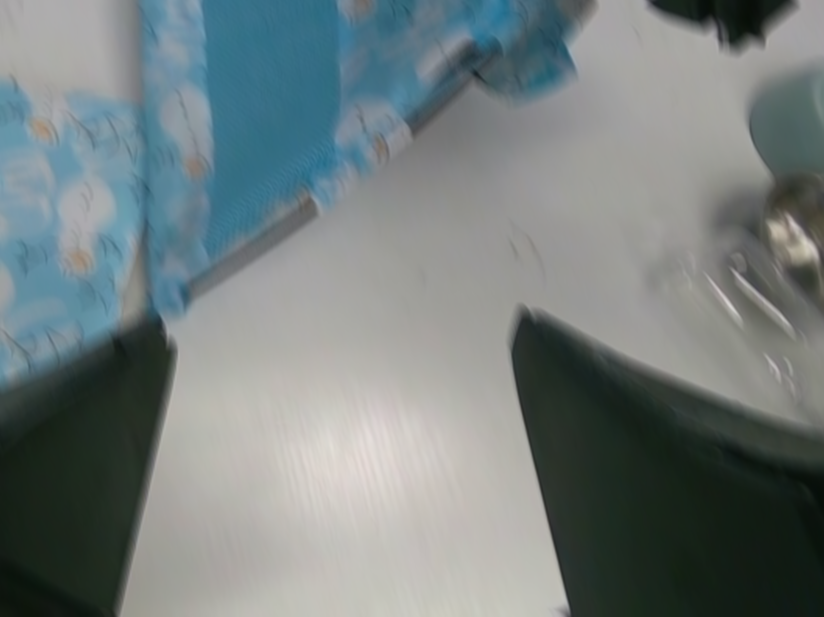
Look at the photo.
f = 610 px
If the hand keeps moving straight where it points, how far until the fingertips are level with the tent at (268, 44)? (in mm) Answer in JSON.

{"answer_mm": 277}

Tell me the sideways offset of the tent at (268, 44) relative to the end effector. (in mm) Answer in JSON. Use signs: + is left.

{"left_mm": 51}

